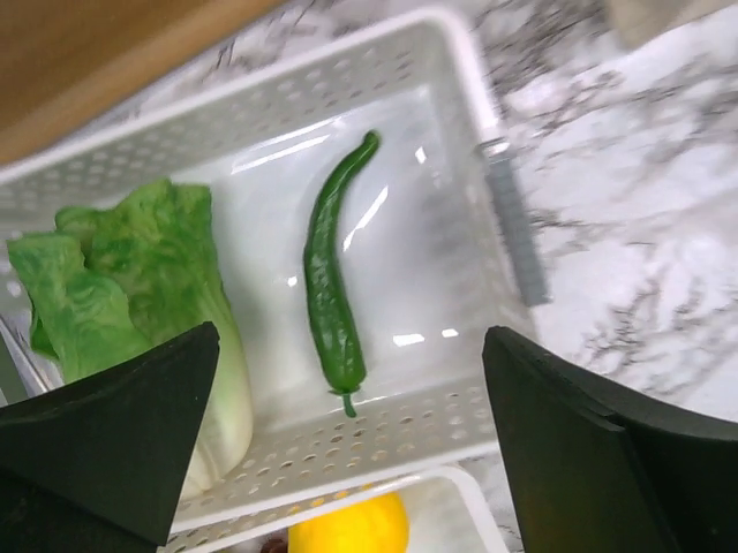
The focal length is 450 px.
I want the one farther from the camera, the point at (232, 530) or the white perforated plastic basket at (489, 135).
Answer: point at (232, 530)
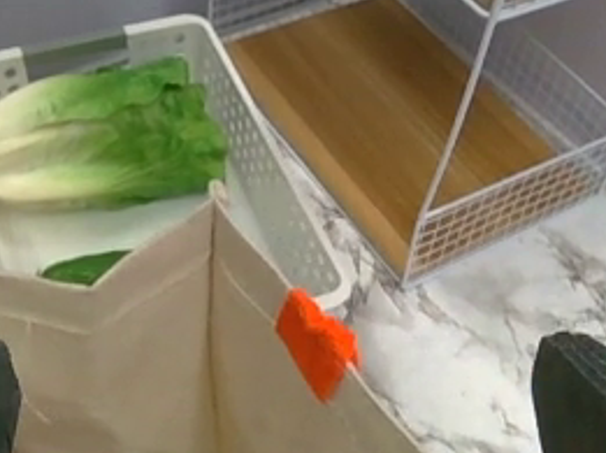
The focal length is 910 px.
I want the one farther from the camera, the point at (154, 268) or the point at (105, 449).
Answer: point at (105, 449)
